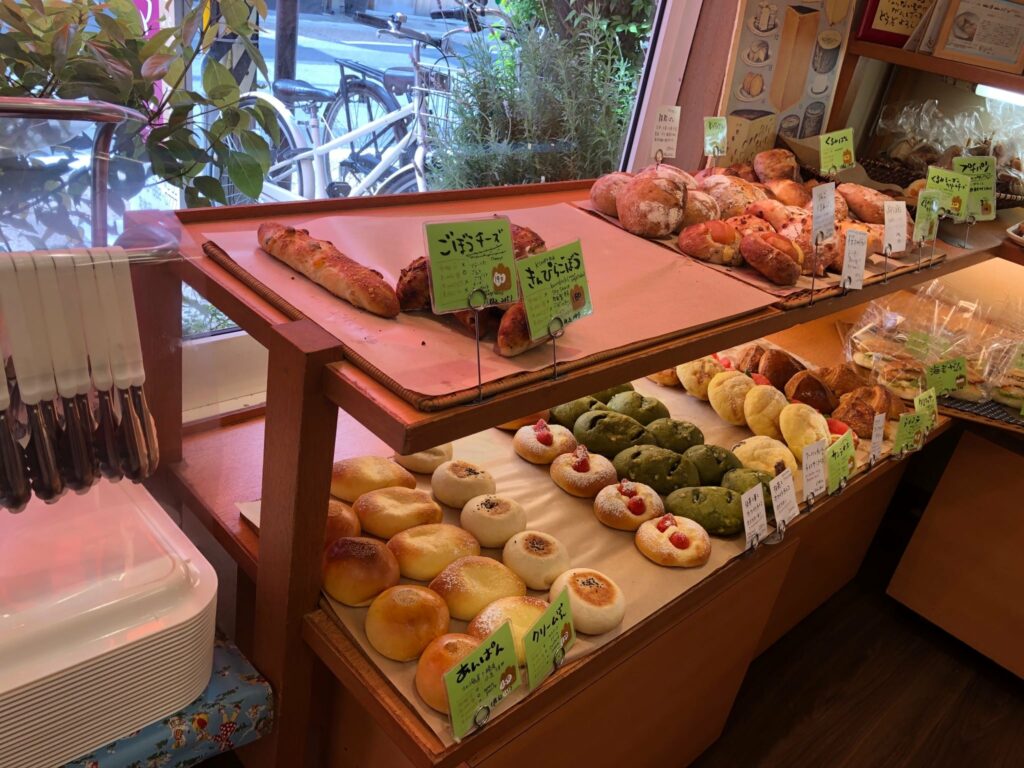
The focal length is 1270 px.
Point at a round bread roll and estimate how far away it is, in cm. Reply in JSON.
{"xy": [475, 585], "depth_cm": 150.8}
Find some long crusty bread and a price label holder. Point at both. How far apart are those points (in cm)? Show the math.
Long crusty bread: at (329, 268), depth: about 142.0 cm
Price label holder: at (554, 292), depth: about 137.2 cm
Gap in the image plane: about 25.1 cm
Depth gap = 142.0 - 137.2 = 4.8 cm
Straight-line distance = sqrt(gap in the image plane^2 + depth gap^2) = sqrt(25.1^2 + 4.8^2) = 25.6 cm
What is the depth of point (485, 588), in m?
1.511
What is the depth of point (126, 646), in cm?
130.7
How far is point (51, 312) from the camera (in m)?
1.282
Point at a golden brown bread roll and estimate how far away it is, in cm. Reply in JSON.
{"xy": [406, 622], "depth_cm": 142.2}
